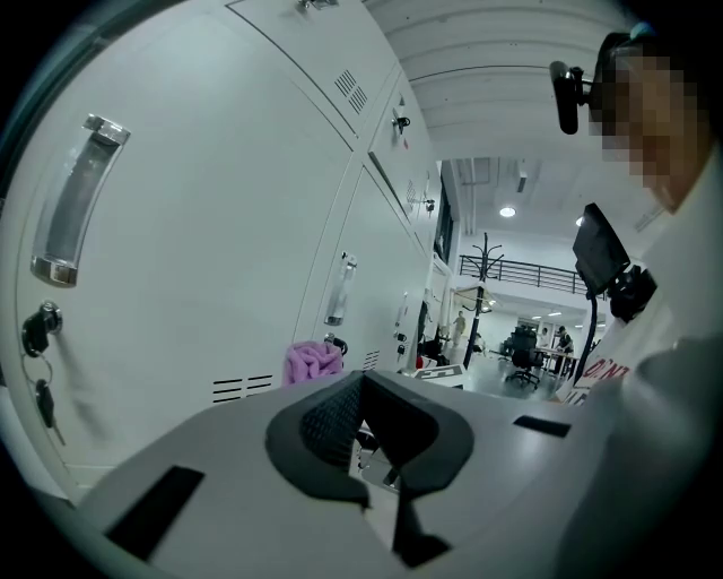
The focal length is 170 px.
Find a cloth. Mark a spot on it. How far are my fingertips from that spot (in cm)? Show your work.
Where the fingertips would meet: at (372, 368), depth ≈ 11.0 cm
Cloth: at (312, 363), depth ≈ 18.3 cm
Ahead = object depth - fingertip depth = 18.3 - 11.0 = 7.3 cm
Right of the fingertips ≈ -6.4 cm
Down from the fingertips ≈ 3.1 cm
Total distance = √(ahead² + right² + down²) = √(7.3² + (-6.4)² + 3.1²) = 10.2 cm
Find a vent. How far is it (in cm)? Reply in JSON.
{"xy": [242, 389], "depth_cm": 14.0}
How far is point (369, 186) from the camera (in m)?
0.265
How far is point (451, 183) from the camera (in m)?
3.738
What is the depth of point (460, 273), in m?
5.507
